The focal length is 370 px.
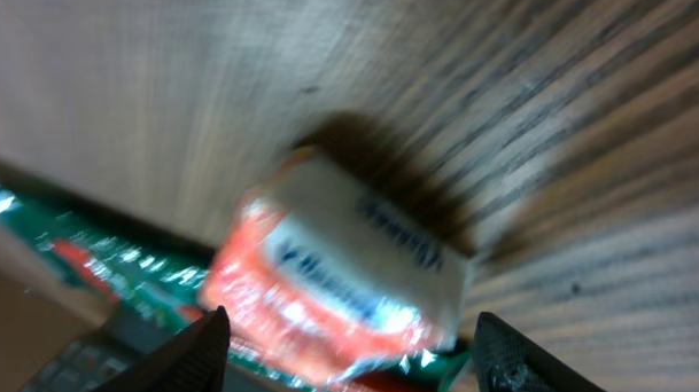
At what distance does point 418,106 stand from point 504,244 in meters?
0.041

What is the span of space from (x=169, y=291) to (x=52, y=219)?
7.1 cm

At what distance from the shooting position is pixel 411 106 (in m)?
0.069

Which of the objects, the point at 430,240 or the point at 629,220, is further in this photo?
the point at 430,240

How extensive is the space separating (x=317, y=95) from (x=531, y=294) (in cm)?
7.4

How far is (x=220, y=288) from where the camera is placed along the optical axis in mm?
98

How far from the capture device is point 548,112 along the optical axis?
6.0 cm

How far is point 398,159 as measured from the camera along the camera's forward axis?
8.1 centimetres

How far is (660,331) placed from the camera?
8.7 centimetres

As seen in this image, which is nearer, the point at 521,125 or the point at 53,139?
the point at 521,125

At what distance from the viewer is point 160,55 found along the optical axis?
87 millimetres

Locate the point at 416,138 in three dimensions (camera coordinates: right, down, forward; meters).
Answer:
(0.013, -0.012, 0.074)

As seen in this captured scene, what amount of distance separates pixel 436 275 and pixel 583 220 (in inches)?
1.26

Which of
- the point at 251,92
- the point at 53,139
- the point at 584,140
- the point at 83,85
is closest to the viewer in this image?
the point at 584,140

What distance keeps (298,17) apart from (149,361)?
2.62 inches

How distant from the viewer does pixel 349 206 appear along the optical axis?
8.2 cm

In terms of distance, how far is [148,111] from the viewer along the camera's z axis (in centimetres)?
10.5

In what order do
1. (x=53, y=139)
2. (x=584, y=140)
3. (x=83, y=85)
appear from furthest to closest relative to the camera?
(x=53, y=139)
(x=83, y=85)
(x=584, y=140)

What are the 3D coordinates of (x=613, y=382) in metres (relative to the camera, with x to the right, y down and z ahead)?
(0.080, 0.057, 0.112)

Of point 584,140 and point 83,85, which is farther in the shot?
point 83,85

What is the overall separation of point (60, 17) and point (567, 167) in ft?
0.393

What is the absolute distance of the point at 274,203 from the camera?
7.6cm

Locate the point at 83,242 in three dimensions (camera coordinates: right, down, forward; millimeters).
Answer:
(-138, 24, 192)
